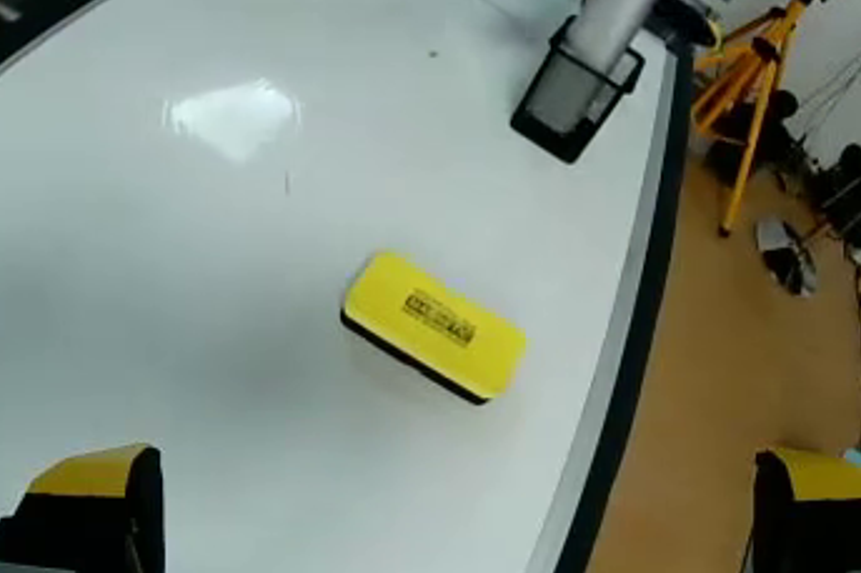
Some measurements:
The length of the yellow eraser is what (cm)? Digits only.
11.0
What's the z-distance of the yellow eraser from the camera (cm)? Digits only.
31.2
